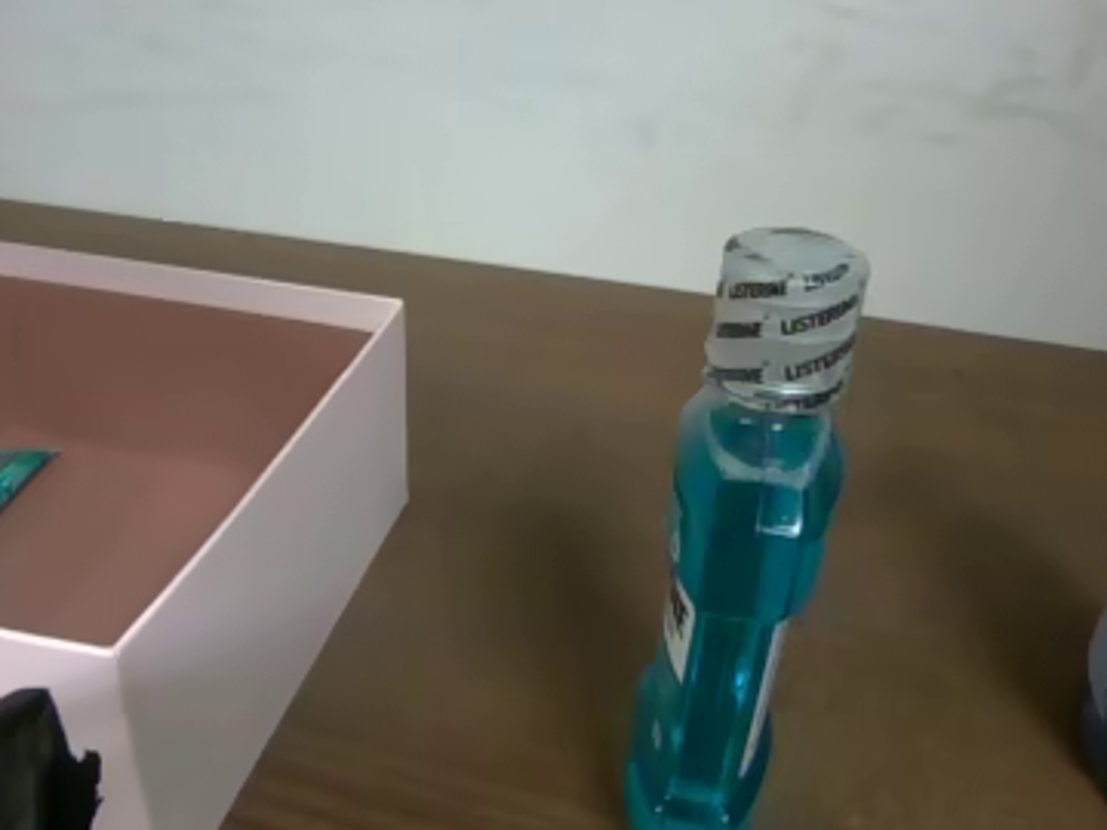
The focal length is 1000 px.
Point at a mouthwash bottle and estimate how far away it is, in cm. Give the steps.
Pixel: (757, 474)
Edges: (670, 543), (819, 566)
Span in pixels = √((819 - 670)² + (566 - 543)²) = 151 px
Physical span ≈ 3.3 cm
Distance from the camera = focal length · physical span / span in pixels = 1000 · 3.3 / 151 = 21.9 cm
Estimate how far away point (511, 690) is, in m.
0.33
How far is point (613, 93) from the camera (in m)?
0.58
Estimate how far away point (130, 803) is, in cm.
24.0
